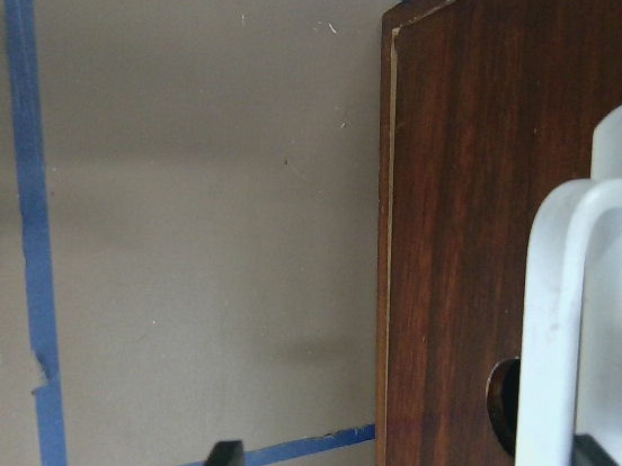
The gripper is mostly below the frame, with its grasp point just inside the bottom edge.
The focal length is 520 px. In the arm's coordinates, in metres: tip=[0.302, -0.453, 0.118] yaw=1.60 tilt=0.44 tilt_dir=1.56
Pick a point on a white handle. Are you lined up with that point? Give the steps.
White handle: at (563, 322)
Spot straight below the gripper: (283, 344)
Gap right in the picture ≈ 0.022 m
Gap up in the picture ≈ 0.045 m
Picture right, in the arm's axes = (cos(yaw), sin(yaw)) = (cos(1.60), sin(1.60)) = (-0.029, 1.000)
Picture up, in the arm's axes = (-sin(yaw), cos(yaw)) = (-1.000, -0.029)
Move = gap right × picture right + gap up × picture up = 0.022 × (-0.029, 1.000) + 0.045 × (-1.000, -0.029) = (-0.046, 0.021) m
Target = tip + move = (0.302, -0.453) + (-0.046, 0.021) = (0.256, -0.432) m
Distance to move = √((-0.046)² + 0.021²) = 0.051 m
Lined up (within 0.02 m)? 0.051 ≥ 0.02, so no
